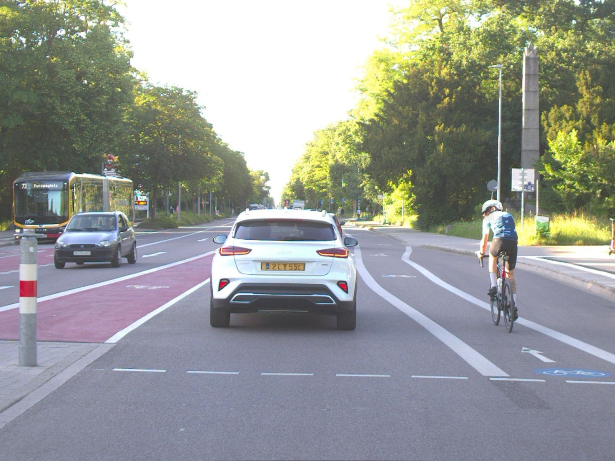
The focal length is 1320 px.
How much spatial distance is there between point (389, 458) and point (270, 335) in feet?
24.8

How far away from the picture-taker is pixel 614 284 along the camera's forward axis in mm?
25750

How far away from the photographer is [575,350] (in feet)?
49.1

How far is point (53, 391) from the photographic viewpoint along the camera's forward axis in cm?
1095

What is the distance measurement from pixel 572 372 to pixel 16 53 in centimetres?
6499

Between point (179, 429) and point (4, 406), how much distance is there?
159cm

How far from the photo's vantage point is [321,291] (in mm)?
15086

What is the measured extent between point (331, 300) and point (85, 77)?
63.2 meters

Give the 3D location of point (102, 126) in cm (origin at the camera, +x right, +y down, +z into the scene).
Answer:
(-1205, -604, 7754)

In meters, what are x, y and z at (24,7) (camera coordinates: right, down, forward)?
(-16.03, -12.55, 74.63)

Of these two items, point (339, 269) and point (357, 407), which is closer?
point (357, 407)

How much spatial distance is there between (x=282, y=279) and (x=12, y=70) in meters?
62.0

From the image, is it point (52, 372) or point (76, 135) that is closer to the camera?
point (52, 372)

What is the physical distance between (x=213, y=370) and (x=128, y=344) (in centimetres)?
235

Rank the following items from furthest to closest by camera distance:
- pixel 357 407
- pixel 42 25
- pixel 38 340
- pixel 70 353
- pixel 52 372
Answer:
pixel 42 25, pixel 38 340, pixel 70 353, pixel 52 372, pixel 357 407

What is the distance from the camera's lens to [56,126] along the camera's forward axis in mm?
79404

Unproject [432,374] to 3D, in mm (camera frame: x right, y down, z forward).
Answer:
(1153, 1325, 12194)

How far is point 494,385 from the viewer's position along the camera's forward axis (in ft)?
38.1

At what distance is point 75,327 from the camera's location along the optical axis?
15.9 m

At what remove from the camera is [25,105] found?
2956 inches

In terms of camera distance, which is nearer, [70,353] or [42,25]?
[70,353]

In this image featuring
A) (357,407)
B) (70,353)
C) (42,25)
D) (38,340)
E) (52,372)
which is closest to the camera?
(357,407)

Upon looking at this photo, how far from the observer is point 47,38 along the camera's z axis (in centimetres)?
7599
